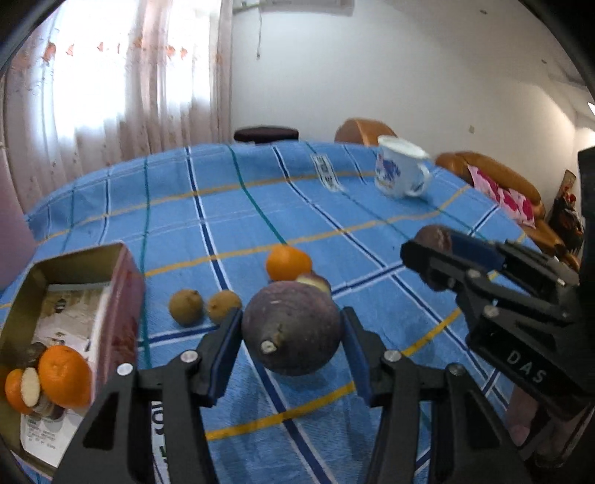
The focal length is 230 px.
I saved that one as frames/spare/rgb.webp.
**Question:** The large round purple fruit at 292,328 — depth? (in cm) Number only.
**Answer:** 9

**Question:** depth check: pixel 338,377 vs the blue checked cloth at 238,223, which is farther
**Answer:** blue checked cloth at 238,223

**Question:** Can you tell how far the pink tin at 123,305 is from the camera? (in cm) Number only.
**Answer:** 13

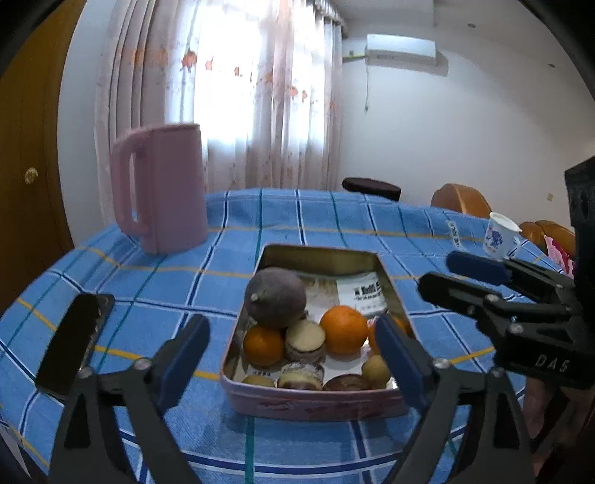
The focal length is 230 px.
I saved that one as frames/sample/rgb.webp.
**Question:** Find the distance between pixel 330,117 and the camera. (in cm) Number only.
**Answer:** 204

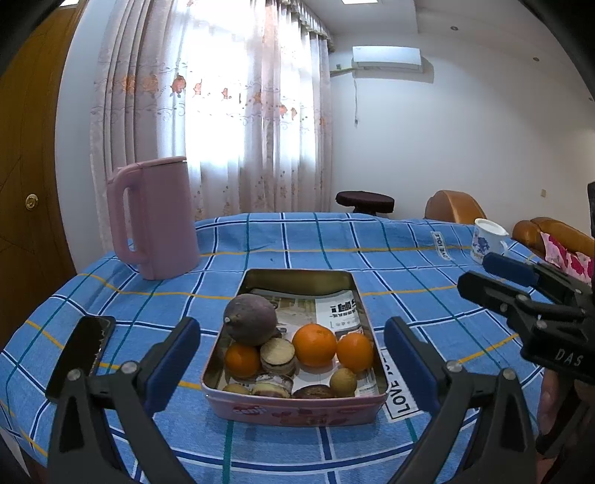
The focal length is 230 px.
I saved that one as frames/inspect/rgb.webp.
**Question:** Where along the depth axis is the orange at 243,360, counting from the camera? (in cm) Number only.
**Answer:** 19

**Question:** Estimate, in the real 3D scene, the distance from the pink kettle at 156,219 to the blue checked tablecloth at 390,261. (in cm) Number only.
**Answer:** 45

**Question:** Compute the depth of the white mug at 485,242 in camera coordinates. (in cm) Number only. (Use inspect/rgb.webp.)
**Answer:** 40

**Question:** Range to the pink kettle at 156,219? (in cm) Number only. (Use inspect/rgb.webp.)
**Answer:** 33

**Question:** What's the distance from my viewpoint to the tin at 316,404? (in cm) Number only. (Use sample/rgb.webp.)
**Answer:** 12

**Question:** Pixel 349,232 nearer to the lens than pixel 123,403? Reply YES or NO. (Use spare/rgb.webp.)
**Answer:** NO

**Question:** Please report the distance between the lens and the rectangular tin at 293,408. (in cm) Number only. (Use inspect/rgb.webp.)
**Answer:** 14

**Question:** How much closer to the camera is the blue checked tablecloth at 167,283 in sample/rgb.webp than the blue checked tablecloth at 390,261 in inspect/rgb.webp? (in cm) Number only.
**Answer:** 17

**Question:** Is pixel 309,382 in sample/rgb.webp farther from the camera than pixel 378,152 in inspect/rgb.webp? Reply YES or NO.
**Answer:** NO

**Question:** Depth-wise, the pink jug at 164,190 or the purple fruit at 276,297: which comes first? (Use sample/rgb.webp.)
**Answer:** purple fruit

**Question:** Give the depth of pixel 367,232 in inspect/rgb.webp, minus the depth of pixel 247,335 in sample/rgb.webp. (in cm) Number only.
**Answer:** 32

